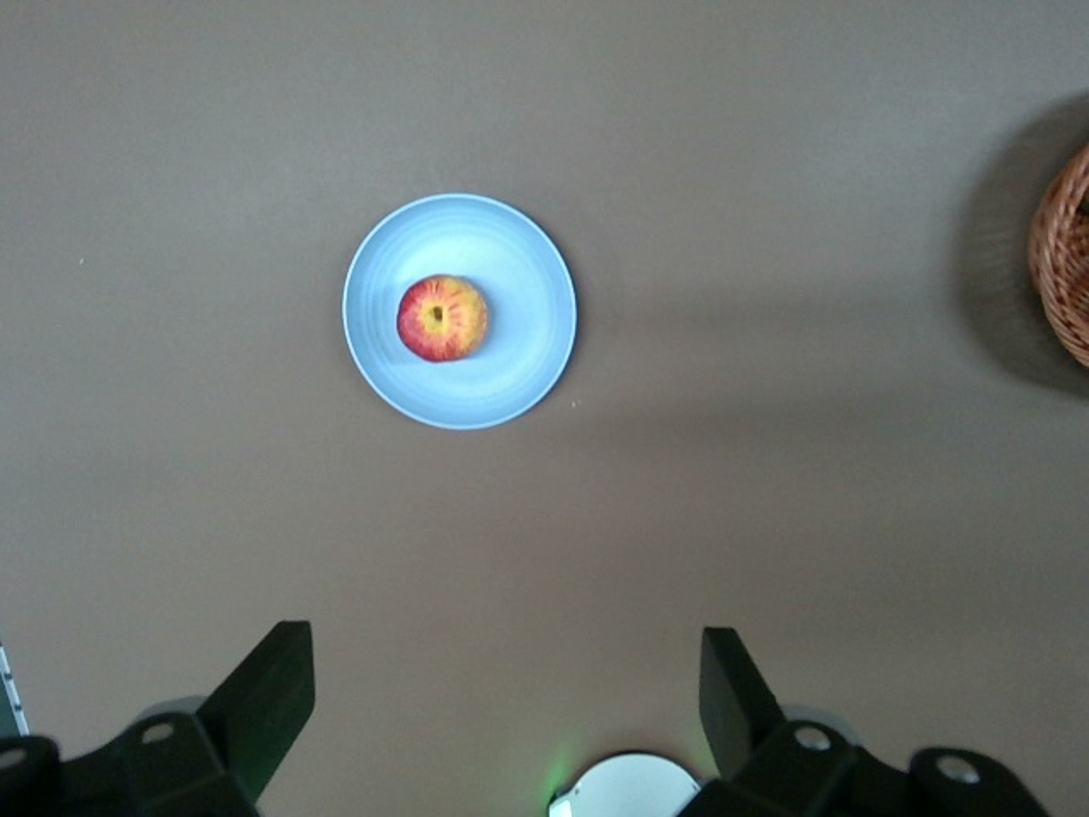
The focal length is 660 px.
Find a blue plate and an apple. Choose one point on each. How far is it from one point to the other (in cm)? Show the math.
Blue plate: pixel (470, 237), depth ≈ 56.0 cm
Apple: pixel (444, 310), depth ≈ 52.2 cm
Gap across the image ≈ 7.0 cm
Depth gap = 56.0 − 52.2 = 3.8 cm
Distance = √(gap across the image² + depth gap²) = √(7.0² + 3.8²) = 8.0 cm
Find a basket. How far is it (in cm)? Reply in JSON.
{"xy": [1060, 225], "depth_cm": 49.7}
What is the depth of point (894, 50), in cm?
52.5
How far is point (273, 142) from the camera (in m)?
0.551
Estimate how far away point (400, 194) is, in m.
0.560
